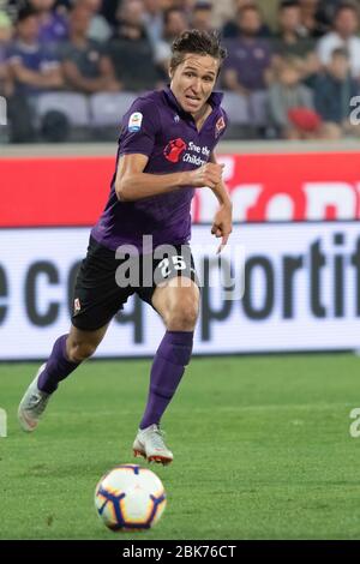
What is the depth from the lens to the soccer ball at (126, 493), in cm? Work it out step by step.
Edges: (93, 497), (166, 497)
True size across the line of sight ≈ 28.6 cm
Size in pixels = 166 − 93 = 73 px
Focal length ≈ 1390 px
Distance from the camera = focal length × true size / size in pixels = 1390 × 28.6 / 73 = 544.6 cm
